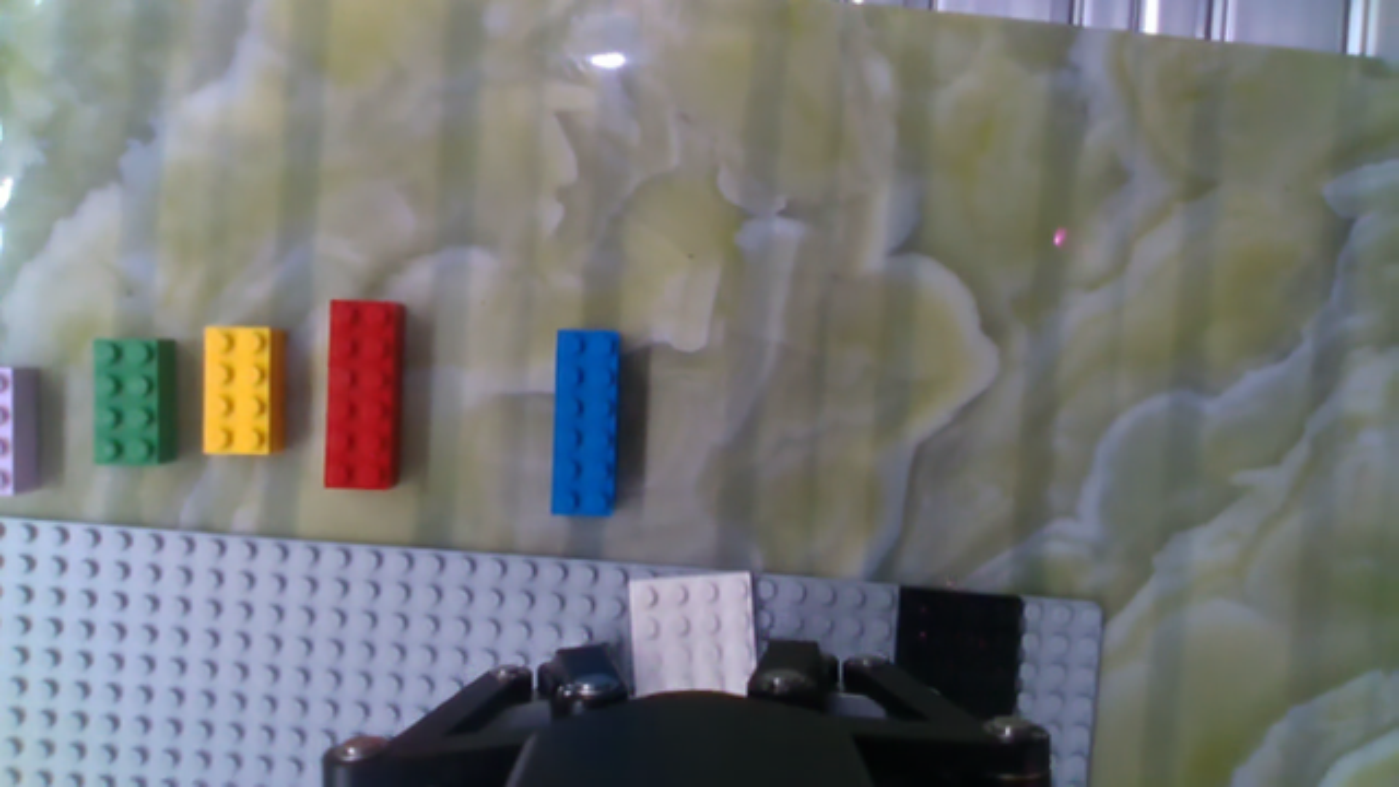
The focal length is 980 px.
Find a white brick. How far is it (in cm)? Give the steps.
Location: (694, 635)
Opposite edges: (630, 637), (754, 632)
Apparent span = sqrt((754 - 630)^2 + (637 - 632)^2) = 124 px
True span ≈ 3.1 cm
Depth = focal length * true span / apparent span = 980 * 3.1 / 124 = 24.5 cm
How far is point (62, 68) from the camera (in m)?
0.253
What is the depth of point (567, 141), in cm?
25.9
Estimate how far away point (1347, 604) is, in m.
0.272
